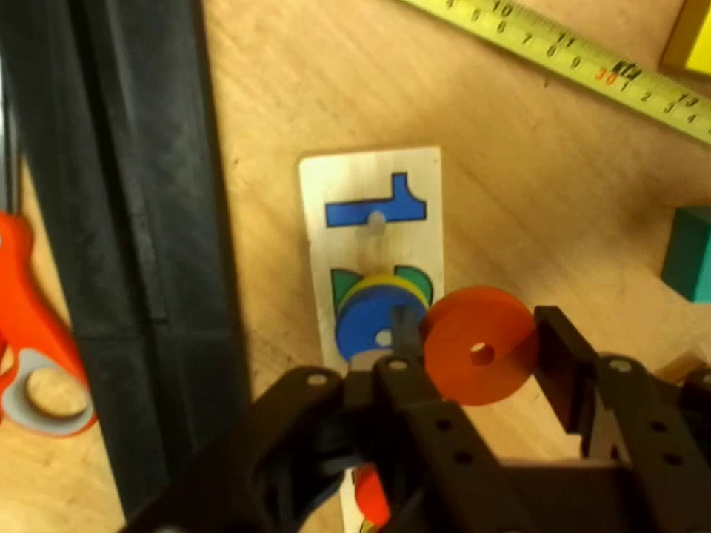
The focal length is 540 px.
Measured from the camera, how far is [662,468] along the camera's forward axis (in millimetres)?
83

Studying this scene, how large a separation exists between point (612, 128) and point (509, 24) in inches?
2.32

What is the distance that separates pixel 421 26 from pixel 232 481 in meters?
0.165

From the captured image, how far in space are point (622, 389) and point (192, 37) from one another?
168mm

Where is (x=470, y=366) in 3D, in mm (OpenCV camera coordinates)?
(36, 31, 166)

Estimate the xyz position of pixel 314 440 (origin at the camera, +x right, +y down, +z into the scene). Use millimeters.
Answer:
(-8, 35, 111)

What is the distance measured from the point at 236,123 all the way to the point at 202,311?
0.246ft

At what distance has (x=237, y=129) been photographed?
0.208 m

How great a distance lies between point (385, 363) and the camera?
0.416 feet

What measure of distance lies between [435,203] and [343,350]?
6.8 cm

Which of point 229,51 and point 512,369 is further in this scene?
point 229,51

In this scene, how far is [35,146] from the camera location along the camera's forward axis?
197 mm

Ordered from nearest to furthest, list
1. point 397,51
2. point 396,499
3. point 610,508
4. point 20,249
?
point 610,508
point 396,499
point 397,51
point 20,249

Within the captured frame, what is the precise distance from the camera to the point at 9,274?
8.64 inches

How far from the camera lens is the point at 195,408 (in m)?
0.236

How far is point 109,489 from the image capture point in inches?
10.65

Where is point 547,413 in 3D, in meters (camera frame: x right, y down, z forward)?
(0.093, 0.071, 0.258)

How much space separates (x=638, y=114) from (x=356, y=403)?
0.538 feet

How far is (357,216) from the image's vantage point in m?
0.214

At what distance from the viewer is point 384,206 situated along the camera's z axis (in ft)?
0.699

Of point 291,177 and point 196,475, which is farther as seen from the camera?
point 291,177

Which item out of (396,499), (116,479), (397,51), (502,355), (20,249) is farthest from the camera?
(116,479)

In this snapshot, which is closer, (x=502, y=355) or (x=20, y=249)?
(x=502, y=355)
